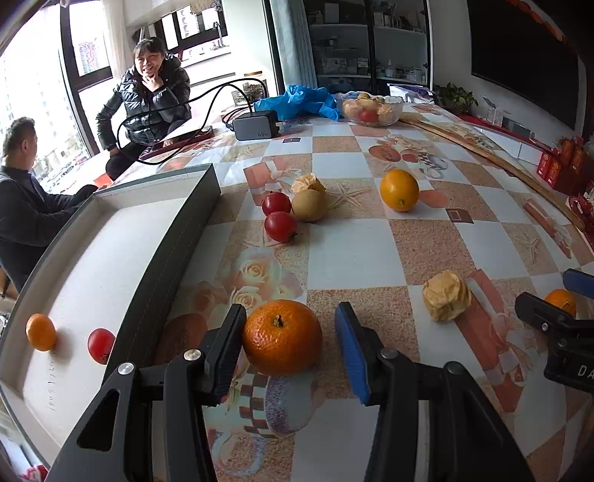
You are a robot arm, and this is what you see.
What is the depth value of pixel (356, 225) (centimeters)? No need to be exact. Say it as you would aloud.

eighteen centimetres

Say whether the papery husked fruit @ (446, 296) sits closer to the lens than the grey box @ (174, 238) does.

yes

Estimate the true distance between pixel (436, 211) and the red tomato @ (100, 345). (Unit: centimeters) No need to be exact. Say it as you would aloud.

twenty-eight centimetres

Determine whether pixel (469, 238) is positioned at a distance of less than 30 centimetres from the camera.

yes

What is the depth value of the tangerine @ (282, 341) (centimeters)? No need to be exact. Say it as you would aloud.

nine centimetres

From this vantage point, how far off is the brown fruit @ (309, 204) (centimeters)? No need to be exact. Say it as you would aloud.

seventeen centimetres

Depth order question: does pixel (253, 243) come after the red tomato @ (100, 345) going away from the camera?

yes

